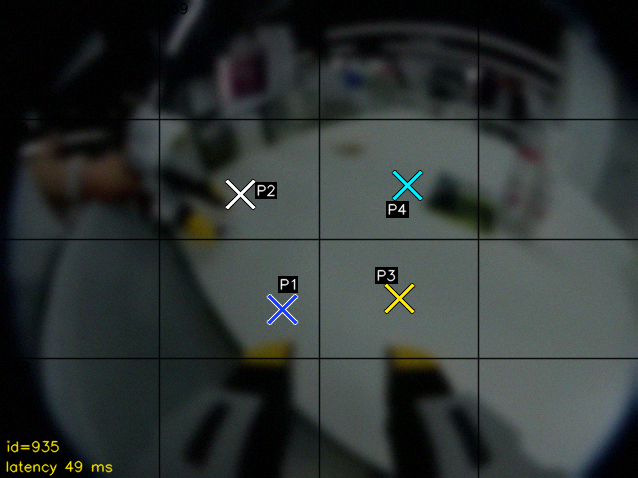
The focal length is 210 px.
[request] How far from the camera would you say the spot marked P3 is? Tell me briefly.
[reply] 19.1 cm.
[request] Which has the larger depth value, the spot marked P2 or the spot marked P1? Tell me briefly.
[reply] I'd go with the spot marked P2.
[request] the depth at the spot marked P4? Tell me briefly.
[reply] That's 33.5 cm.
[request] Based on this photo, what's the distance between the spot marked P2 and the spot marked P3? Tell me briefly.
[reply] Approximately 31.8 cm.
